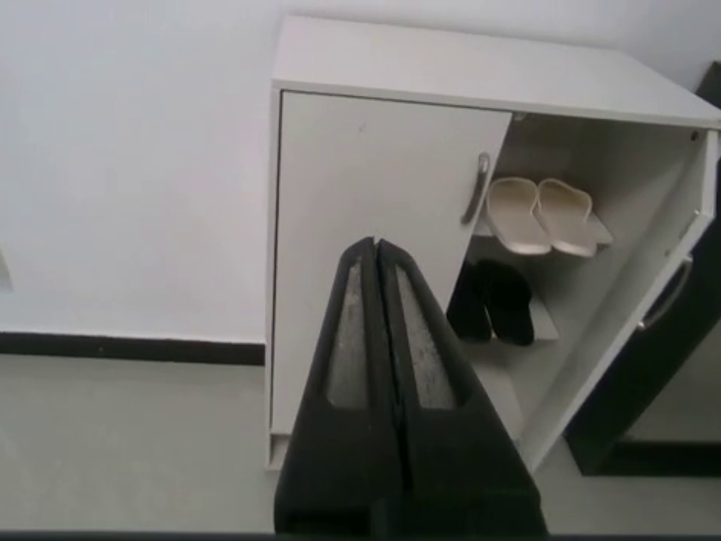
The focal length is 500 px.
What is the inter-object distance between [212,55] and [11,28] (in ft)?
0.886

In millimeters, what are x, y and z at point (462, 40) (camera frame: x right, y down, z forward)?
(133, -303, 665)

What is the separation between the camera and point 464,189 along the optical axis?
557 millimetres

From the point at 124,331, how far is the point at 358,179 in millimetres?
726

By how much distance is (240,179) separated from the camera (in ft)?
2.688

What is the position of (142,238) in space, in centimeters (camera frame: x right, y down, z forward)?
(-39.4, -5.8, 87.9)

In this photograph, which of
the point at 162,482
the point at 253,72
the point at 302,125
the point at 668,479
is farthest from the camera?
the point at 668,479

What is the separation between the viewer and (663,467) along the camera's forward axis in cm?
103.2

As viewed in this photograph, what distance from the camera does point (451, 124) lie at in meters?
0.507

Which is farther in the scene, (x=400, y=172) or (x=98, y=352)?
(x=98, y=352)

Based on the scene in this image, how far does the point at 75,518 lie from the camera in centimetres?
81.6

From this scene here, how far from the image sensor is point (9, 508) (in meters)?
0.813

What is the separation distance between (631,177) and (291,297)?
47.9cm

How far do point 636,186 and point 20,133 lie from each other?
89.6 centimetres

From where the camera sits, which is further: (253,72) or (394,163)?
(253,72)

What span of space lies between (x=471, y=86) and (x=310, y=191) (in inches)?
7.75

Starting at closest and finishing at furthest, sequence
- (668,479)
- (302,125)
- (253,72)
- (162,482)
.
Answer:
(302,125)
(253,72)
(162,482)
(668,479)

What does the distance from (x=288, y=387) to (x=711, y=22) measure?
32.03 inches

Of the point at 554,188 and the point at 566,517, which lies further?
the point at 566,517

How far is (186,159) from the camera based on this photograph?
2.596 feet

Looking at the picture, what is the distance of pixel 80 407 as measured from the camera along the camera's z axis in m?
0.969

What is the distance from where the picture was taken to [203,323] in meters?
1.018

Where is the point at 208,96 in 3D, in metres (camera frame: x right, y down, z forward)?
(-0.228, -0.259, 0.733)
